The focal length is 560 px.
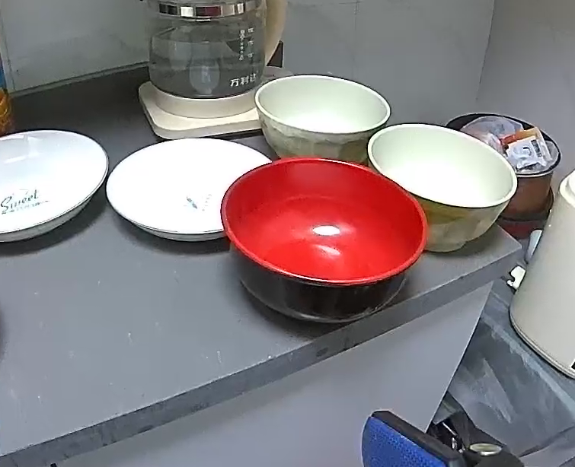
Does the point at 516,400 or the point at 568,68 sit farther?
the point at 568,68

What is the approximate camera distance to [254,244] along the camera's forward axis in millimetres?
479

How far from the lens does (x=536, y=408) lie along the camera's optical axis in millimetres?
752

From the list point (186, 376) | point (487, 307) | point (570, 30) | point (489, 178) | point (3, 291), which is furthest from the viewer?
point (570, 30)

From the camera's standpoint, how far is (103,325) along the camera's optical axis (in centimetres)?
44.0

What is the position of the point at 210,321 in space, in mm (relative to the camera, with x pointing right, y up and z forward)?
(-62, -72, 456)

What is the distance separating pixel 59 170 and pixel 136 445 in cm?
33.1

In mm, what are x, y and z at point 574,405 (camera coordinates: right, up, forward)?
(425, -234, 716)

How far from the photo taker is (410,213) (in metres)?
0.468

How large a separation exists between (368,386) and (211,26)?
1.416ft

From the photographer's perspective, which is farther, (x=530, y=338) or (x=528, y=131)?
(x=528, y=131)

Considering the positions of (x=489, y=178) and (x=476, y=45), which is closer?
(x=489, y=178)

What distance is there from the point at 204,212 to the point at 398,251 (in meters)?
0.200

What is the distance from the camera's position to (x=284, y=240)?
19.72 inches

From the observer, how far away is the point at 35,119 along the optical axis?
2.311 feet

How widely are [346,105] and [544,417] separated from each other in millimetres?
522

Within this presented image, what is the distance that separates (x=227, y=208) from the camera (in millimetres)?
446

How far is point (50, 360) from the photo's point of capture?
406mm

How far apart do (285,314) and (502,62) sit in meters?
0.970

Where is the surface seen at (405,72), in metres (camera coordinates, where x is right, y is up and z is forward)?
(0.241, 0.316, 1.076)

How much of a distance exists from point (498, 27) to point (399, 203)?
855 mm

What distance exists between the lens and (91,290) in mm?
472

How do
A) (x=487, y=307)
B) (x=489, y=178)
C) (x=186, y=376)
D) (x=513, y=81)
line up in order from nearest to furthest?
1. (x=186, y=376)
2. (x=489, y=178)
3. (x=487, y=307)
4. (x=513, y=81)
